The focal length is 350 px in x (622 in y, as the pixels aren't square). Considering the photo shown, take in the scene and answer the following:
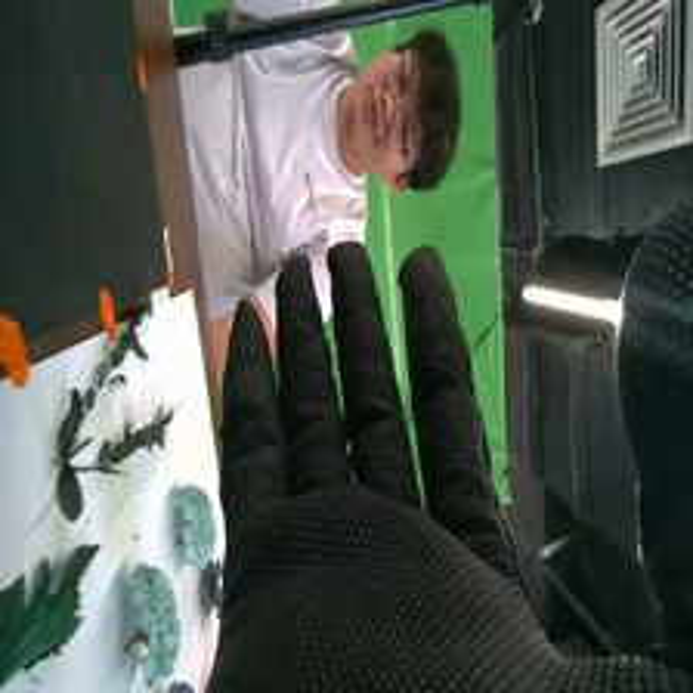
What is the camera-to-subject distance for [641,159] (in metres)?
1.715

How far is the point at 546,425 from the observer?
7.509ft

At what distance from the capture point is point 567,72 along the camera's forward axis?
201.4 centimetres

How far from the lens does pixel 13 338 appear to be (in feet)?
0.500

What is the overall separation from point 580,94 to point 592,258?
1.733 feet

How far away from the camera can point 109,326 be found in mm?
225

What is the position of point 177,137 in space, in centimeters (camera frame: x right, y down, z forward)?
(-20.3, -13.7, 41.0)

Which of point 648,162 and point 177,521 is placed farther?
point 648,162

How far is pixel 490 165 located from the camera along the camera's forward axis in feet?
4.514

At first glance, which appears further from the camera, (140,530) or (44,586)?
(140,530)

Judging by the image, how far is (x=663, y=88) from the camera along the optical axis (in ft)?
5.328

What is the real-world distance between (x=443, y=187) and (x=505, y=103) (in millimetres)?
1409

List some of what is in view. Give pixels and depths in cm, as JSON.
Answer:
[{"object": "slender leafy sprig", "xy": [125, 450], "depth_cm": 22.7}]

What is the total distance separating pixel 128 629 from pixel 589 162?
2.389 metres

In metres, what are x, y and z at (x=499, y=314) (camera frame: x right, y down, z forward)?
(0.604, -0.068, 1.406)

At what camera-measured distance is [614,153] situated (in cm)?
184.2

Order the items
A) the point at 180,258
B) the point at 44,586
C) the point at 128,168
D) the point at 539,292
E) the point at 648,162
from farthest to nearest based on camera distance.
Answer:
the point at 539,292 > the point at 648,162 > the point at 180,258 > the point at 128,168 > the point at 44,586

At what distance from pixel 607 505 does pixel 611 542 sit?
0.206m
